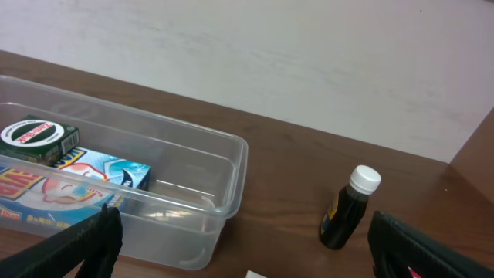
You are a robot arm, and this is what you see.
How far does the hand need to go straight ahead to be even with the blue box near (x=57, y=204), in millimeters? 96 mm.
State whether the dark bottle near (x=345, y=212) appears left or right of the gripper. Right.
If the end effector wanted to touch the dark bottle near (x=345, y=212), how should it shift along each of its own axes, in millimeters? 118 mm to the right; 131 mm down; 160 mm forward.
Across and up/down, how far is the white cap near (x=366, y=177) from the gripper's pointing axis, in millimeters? 134 mm to the right; 84 mm down.
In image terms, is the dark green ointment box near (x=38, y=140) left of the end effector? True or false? True.
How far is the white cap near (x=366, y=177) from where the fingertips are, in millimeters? 227 mm.
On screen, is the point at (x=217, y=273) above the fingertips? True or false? False.
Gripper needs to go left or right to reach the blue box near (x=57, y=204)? Left.
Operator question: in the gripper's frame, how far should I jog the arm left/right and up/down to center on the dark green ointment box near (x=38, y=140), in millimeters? 227 mm to the left; 44 mm down.
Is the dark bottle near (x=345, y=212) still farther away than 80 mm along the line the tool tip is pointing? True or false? True.
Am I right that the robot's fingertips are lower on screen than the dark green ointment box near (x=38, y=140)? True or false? True.
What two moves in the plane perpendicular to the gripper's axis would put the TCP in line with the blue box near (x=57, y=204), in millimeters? 160 mm to the left; 68 mm down.
